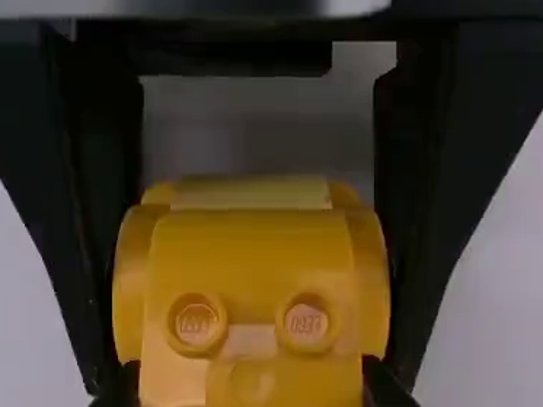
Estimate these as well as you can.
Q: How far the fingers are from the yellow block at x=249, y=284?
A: 23 millimeters.
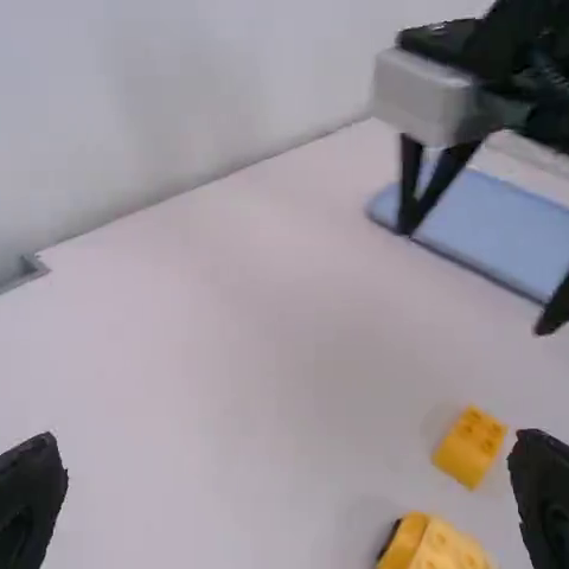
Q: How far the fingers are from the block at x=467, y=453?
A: 257 millimeters.
